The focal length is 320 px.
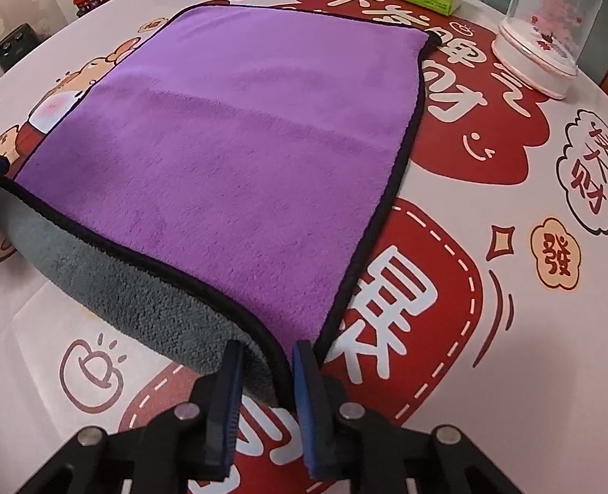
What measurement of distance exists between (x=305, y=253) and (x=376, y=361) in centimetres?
6.4

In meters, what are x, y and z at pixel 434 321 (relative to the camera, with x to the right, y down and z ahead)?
(0.067, 0.036, 0.150)

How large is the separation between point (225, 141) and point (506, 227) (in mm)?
187

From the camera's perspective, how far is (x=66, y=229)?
150 mm

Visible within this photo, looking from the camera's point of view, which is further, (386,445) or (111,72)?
(111,72)

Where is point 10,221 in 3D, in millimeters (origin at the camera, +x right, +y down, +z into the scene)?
(-206, -23, 155)

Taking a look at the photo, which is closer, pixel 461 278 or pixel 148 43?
pixel 461 278

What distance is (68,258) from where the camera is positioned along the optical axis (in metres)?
0.145

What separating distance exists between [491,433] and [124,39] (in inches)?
19.68

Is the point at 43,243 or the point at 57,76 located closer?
the point at 43,243

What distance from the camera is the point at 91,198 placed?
179 millimetres

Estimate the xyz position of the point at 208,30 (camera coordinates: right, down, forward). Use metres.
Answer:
(-0.091, -0.227, 0.266)

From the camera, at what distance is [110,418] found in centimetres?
12.6

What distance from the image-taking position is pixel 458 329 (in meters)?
0.148

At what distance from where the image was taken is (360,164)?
185 mm

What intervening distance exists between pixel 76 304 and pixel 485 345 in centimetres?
23.1

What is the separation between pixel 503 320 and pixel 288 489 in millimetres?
140

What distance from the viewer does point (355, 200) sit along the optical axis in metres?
0.175

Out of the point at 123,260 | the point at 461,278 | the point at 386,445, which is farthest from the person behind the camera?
the point at 461,278

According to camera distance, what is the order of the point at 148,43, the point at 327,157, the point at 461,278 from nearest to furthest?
1. the point at 461,278
2. the point at 327,157
3. the point at 148,43

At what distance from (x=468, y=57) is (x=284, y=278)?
0.299m

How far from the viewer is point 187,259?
160mm

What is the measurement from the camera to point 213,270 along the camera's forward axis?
15.8 centimetres
